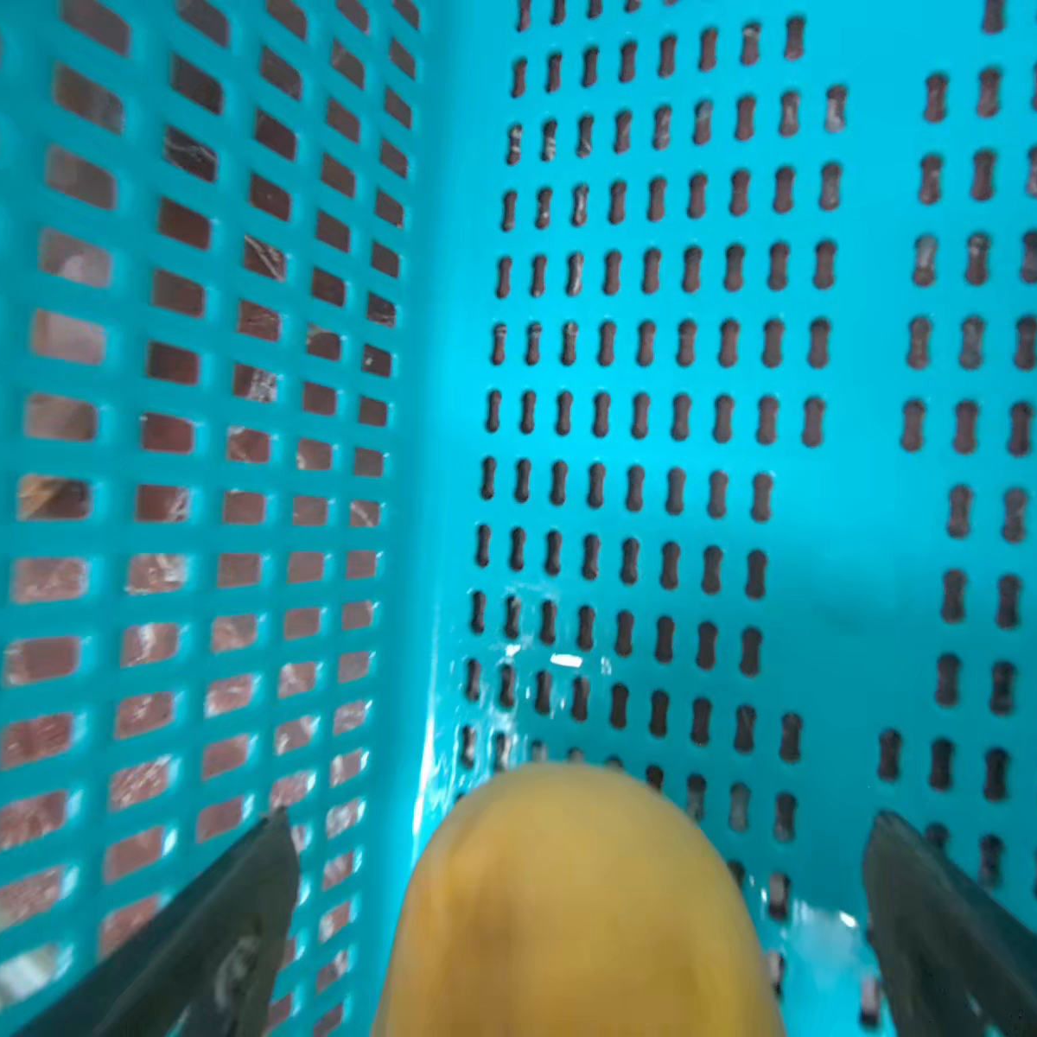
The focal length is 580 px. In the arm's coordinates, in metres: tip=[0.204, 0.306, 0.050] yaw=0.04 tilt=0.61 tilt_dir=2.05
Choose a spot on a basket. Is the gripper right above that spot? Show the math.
Basket: at (772, 404)
Going straight down, the gripper lands at: (579, 843)
Error right in the picture ~ 0.032 m
Error up in the picture ~ 0.075 m
Picture right, in the arm's axes = (cos(yaw), sin(yaw)) = (cos(0.04), sin(0.04)) = (0.999, 0.040)
Picture up, in the arm's axes = (-sin(yaw), cos(yaw)) = (-0.040, 0.999)
Move = error right * picture right + error up * picture up = 0.032 * (0.999, 0.040) + 0.075 * (-0.040, 0.999) = (0.029, 0.076) m
Goal = tip + move = (0.204, 0.306) + (0.029, 0.076) = (0.233, 0.382) m
Length of the move = sqrt(0.029**2 + 0.076**2) = 0.081 m
Lined up (within 0.02 m)? 0.081 >= 0.02, so no
